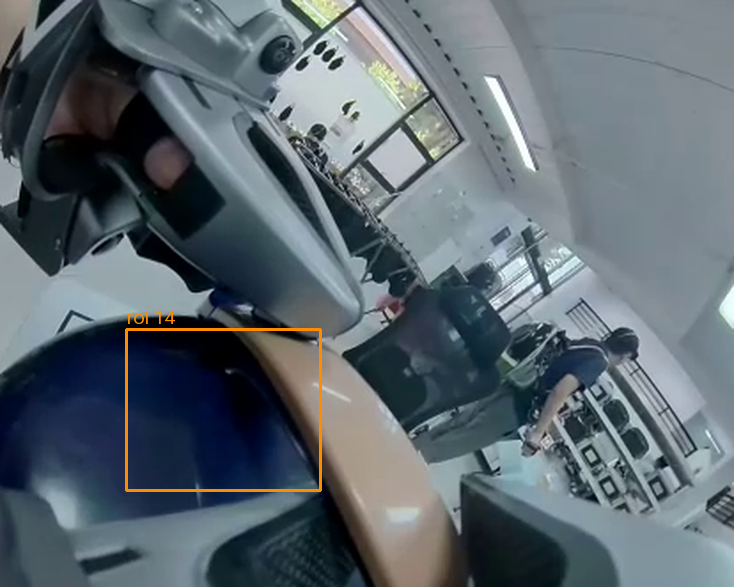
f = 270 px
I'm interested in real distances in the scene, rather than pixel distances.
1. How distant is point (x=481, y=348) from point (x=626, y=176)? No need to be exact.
Taking depth into account, point (x=626, y=176) and point (x=481, y=348) are 2.3 m apart.
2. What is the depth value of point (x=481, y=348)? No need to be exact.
The estimated depth of point (x=481, y=348) from the camera is 0.9 m.
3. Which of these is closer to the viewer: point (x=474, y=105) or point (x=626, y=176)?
Of the two, point (x=474, y=105) and point (x=626, y=176), the one nearest the camera is point (x=626, y=176).
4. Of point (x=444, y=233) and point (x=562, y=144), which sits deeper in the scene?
From the camera's viewpoint, the farther of point (x=444, y=233) and point (x=562, y=144) is point (x=444, y=233).
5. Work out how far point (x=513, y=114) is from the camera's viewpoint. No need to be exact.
Seen from the camera, point (x=513, y=114) lies at a depth of 2.2 m.
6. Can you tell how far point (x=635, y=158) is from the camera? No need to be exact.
Along the camera's viewing axis, point (x=635, y=158) is 1.4 m out.
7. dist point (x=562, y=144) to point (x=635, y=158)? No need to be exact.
The segment joining point (x=562, y=144) and point (x=635, y=158) has a length of 0.9 m.
